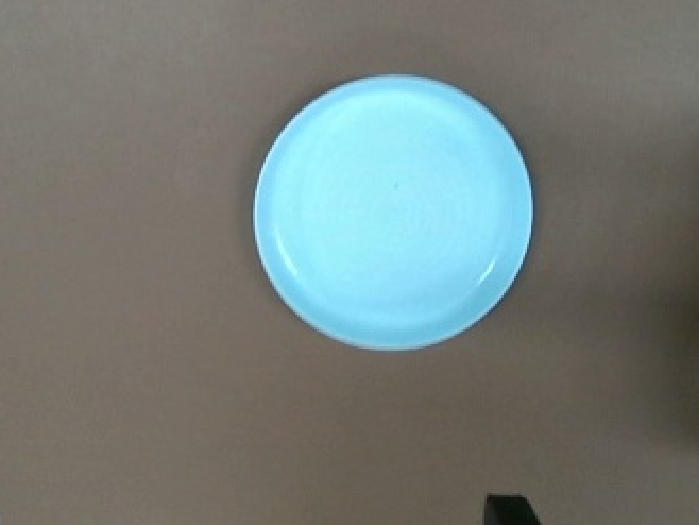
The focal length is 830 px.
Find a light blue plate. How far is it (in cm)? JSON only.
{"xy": [396, 211], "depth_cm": 56.8}
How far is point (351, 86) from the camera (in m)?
0.54
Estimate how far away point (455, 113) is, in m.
0.55
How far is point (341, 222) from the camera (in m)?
0.57
